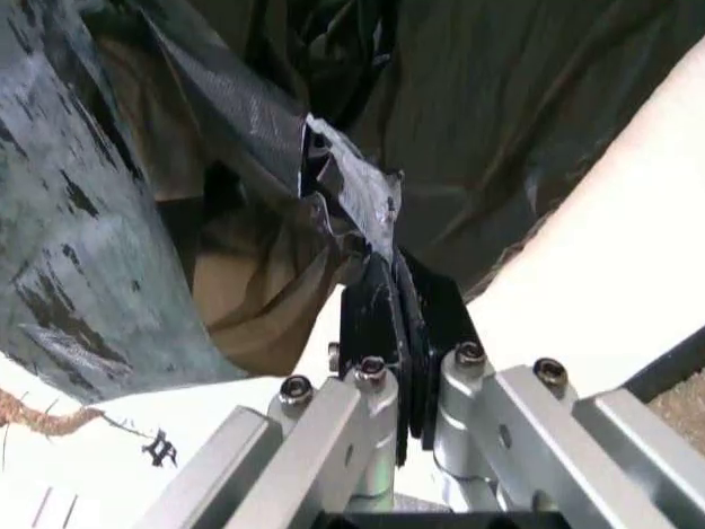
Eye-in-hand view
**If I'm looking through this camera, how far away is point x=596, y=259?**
Roughly 363 mm.

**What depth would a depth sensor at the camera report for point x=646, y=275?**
Roughly 372 mm.

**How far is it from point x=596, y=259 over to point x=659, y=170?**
Roughly 80 mm.

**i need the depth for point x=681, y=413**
Roughly 465 mm.

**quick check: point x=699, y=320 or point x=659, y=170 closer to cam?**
Point x=659, y=170.

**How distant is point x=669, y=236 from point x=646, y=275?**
Roughly 39 mm.

